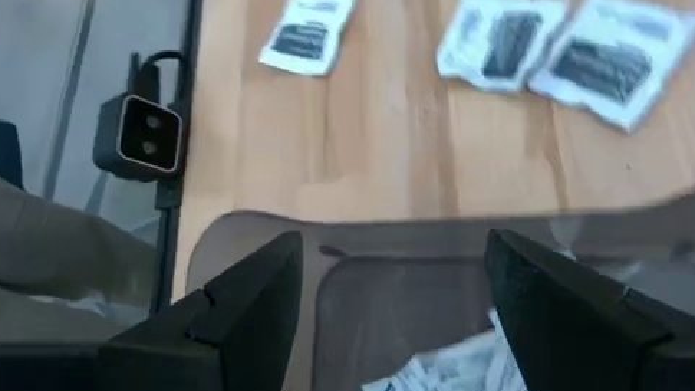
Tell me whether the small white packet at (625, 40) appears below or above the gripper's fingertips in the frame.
In the frame, the small white packet at (625, 40) is above the gripper's fingertips.
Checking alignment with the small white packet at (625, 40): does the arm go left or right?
Hmm, right.
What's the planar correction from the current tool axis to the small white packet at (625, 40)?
You'd move 11.1cm to the right and 3.7cm up.
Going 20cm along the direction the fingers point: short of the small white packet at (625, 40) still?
no
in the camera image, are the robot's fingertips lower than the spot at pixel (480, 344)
No.
